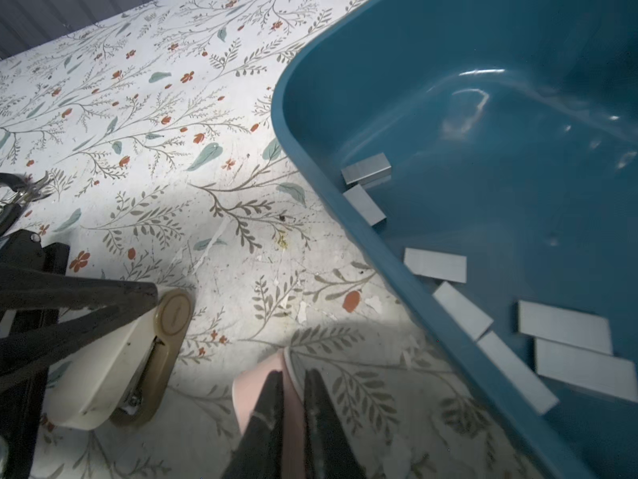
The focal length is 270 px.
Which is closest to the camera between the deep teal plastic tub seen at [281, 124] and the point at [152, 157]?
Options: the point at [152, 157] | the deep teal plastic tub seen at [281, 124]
the deep teal plastic tub seen at [281, 124]
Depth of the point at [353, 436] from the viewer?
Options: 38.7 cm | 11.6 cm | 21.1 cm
11.6 cm
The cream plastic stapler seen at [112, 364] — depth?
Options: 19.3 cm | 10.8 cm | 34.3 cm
10.8 cm
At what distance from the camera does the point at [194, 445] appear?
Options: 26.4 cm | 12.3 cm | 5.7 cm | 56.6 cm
12.3 cm
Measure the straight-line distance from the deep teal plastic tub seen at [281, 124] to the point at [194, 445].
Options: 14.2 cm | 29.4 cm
14.2 cm
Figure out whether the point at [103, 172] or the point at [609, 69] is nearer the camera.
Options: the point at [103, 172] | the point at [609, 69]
the point at [609, 69]
